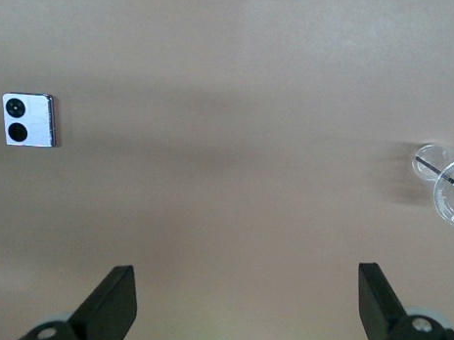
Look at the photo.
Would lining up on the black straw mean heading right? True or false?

True.

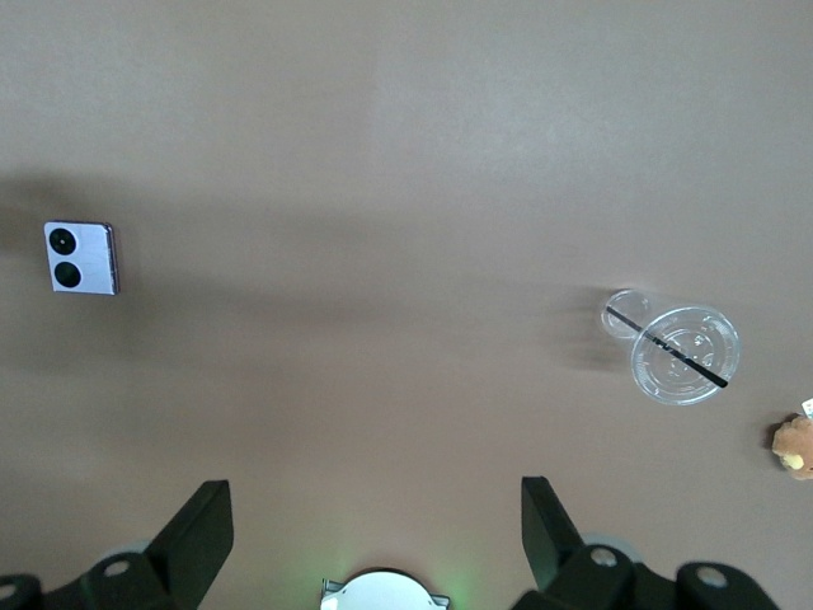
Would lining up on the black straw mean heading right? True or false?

True.

